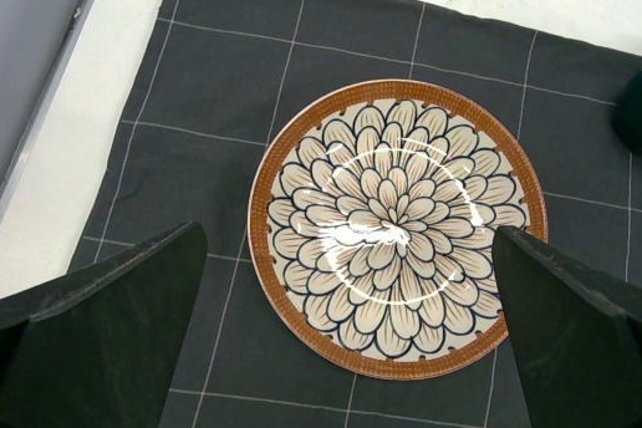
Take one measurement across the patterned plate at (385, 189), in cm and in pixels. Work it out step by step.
Physical size ≈ 20.2 cm
Edges: (338, 362), (447, 91)
Size in pixels = √((447 − 338)² + (362 − 91)²) = 292 px
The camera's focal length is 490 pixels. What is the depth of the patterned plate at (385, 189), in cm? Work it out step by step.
Distance = focal length × physical size ÷ size in pixels = 490 × 20.2 ÷ 292 = 33.9 cm
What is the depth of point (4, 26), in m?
0.357
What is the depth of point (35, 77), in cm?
38.7
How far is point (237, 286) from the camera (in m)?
0.336
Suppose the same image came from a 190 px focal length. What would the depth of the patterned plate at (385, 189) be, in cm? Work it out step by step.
Distance = focal length × physical size ÷ size in pixels = 190 × 20.2 ÷ 292 = 13.1 cm
